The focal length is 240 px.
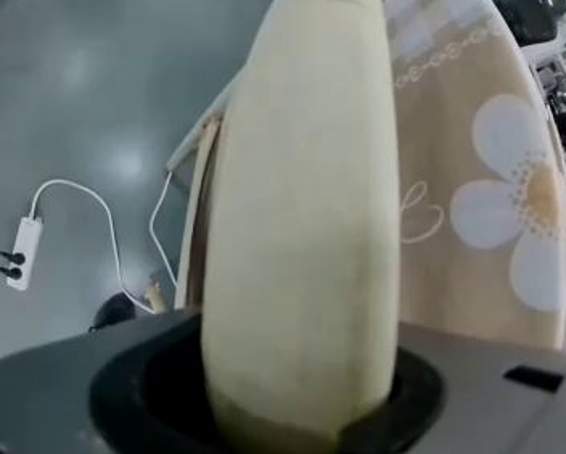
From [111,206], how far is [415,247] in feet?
2.318

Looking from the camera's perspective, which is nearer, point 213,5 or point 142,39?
point 142,39

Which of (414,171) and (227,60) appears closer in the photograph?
(414,171)

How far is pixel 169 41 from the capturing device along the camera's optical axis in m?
0.642

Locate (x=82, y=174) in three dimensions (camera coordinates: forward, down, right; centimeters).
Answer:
(54.2, -12.7, -55.9)

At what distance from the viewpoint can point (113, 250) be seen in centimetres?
58.9

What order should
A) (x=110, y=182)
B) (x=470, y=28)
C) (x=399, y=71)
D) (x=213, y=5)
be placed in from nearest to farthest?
1. (x=470, y=28)
2. (x=399, y=71)
3. (x=110, y=182)
4. (x=213, y=5)

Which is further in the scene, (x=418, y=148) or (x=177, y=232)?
(x=177, y=232)

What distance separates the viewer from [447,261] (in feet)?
0.704

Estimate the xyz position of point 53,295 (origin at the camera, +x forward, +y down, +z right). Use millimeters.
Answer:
(507, 215, -615)

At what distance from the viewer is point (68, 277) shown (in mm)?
528

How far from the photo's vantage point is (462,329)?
0.199 metres

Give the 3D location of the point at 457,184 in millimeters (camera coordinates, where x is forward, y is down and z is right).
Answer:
(201, -35, 165)

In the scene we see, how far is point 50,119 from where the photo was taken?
481 mm

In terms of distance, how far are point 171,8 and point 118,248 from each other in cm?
88.8

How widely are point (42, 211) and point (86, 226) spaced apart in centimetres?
13.5

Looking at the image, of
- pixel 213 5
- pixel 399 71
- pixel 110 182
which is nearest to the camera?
pixel 399 71

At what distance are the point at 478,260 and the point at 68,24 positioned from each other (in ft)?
3.829

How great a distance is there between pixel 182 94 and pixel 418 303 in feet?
2.693

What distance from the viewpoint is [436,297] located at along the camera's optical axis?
8.84 inches

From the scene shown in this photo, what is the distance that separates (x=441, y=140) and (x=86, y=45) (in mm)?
984

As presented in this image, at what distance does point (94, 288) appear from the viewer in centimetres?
56.3

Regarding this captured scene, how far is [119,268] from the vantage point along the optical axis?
1.962 ft
